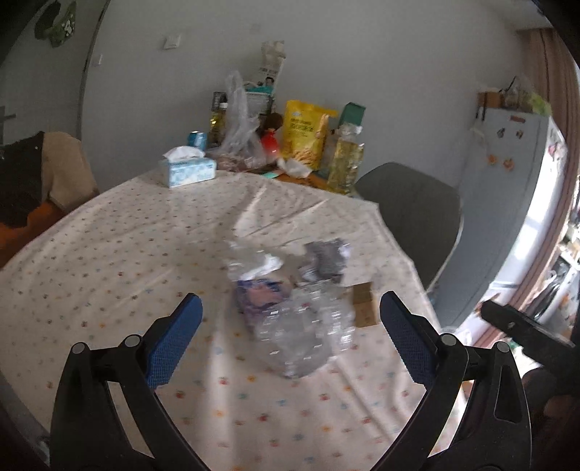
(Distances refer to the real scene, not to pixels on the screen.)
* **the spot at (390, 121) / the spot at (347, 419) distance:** 117.3 centimeters
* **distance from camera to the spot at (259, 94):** 81.6 centimeters
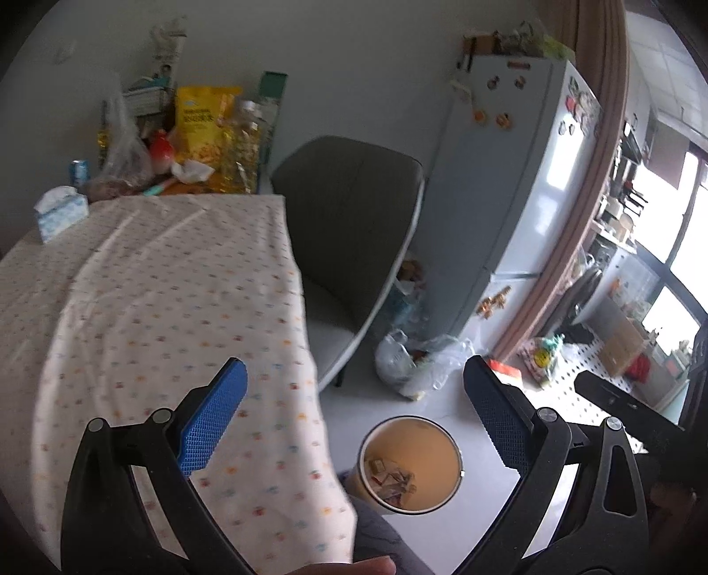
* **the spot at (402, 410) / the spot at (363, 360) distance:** 29.7 centimeters
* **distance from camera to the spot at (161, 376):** 20.1 centimeters
